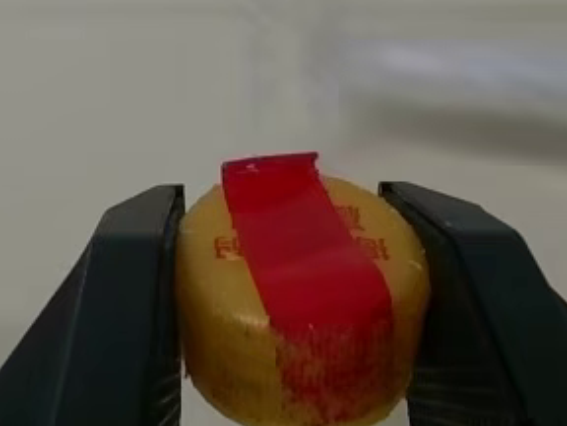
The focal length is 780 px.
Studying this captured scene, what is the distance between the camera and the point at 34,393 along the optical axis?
2.51 inches

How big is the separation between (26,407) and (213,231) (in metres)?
0.027

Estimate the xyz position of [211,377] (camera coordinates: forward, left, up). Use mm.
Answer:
(78, 7, -16)

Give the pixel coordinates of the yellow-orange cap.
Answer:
(306,300)

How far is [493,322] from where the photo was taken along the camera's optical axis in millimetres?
70

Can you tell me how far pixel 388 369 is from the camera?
0.077 m

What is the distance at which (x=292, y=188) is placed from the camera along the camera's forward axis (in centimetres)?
8.9

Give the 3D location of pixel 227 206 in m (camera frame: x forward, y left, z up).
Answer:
(0.086, 0.006, 0.001)

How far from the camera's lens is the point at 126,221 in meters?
0.082

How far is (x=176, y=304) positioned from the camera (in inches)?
3.11

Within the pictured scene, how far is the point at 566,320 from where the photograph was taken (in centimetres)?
7.2

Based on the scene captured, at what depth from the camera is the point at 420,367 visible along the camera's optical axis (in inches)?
3.35

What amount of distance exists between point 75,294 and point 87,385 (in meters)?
0.013
